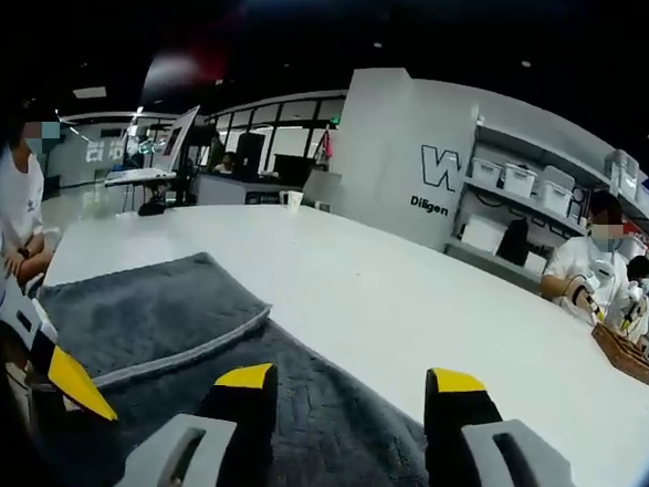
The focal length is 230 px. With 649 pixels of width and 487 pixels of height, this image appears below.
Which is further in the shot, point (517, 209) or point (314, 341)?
point (517, 209)

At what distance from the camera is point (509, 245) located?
67.36 inches

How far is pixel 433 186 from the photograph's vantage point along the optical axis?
2.43 metres

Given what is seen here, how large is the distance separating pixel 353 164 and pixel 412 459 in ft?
9.61

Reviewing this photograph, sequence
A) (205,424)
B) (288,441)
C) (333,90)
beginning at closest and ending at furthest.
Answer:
1. (205,424)
2. (288,441)
3. (333,90)

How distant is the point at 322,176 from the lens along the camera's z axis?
2711 mm

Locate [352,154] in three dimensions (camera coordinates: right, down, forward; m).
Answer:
(0.329, -1.125, 2.781)

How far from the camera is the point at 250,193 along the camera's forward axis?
2.43 metres

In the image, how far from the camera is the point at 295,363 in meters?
0.21

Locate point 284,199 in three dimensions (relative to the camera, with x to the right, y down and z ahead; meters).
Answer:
(-0.474, -0.521, 2.726)

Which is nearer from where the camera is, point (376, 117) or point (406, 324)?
point (406, 324)

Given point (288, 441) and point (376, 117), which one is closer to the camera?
point (288, 441)

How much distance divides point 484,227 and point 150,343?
7.681 feet

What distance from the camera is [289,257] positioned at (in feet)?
1.67

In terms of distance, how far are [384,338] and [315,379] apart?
0.426 ft

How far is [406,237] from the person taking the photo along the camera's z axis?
2.69 metres

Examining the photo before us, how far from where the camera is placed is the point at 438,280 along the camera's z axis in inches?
22.37

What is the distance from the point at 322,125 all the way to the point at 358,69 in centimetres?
137.6

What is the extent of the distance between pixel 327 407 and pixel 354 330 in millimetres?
139

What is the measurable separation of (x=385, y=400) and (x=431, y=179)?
269.6cm

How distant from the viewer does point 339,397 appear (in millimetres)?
177

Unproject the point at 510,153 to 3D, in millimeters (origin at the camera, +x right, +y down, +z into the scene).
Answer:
(1926, -1027, 1768)

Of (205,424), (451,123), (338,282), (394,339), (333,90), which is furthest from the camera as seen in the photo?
(333,90)
